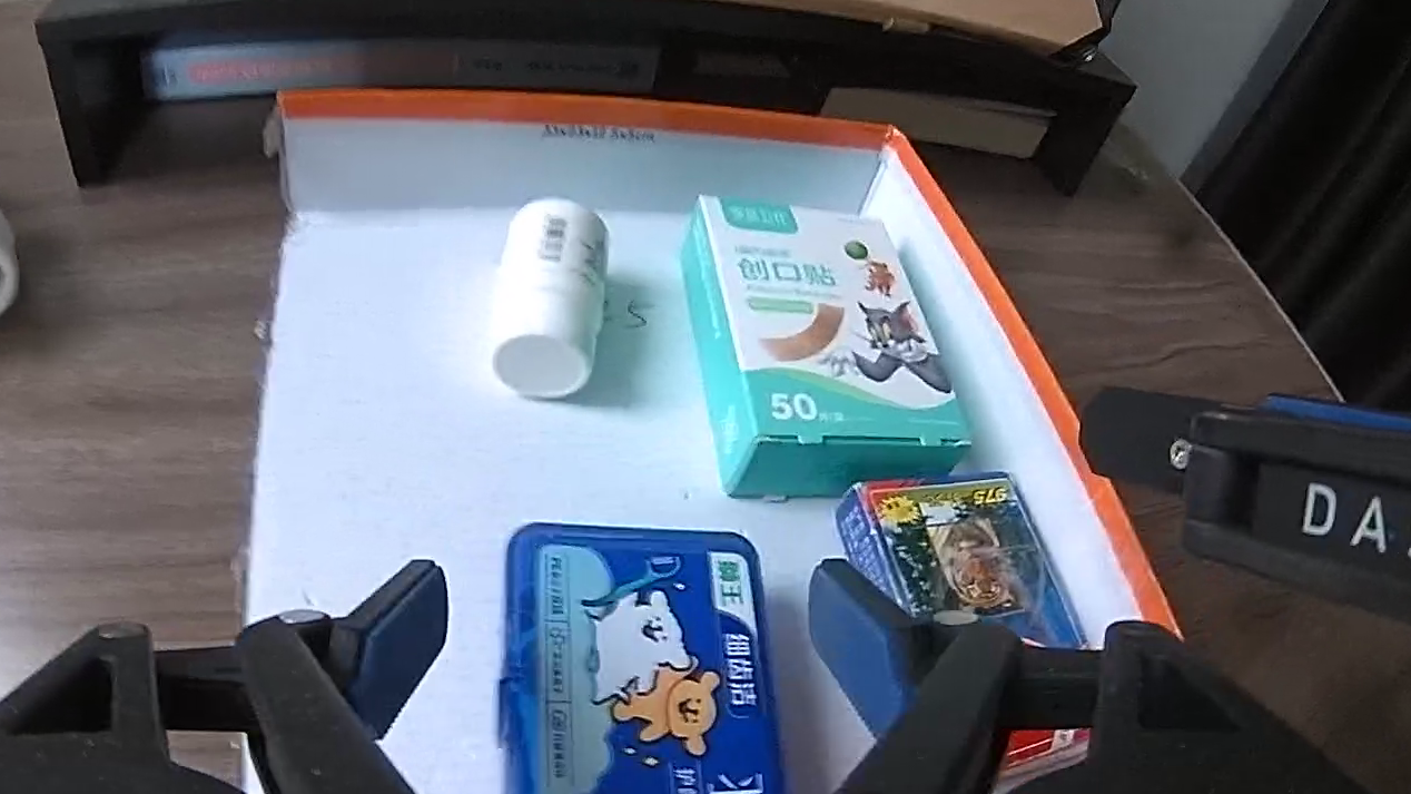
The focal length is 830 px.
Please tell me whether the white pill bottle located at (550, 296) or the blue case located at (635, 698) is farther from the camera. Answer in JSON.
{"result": "white pill bottle"}

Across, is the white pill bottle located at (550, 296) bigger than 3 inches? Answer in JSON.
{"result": false}

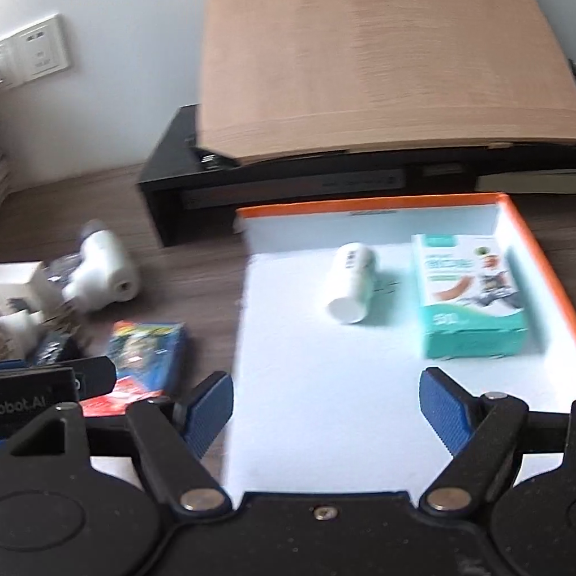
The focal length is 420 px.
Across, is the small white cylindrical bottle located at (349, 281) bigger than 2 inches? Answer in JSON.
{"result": false}

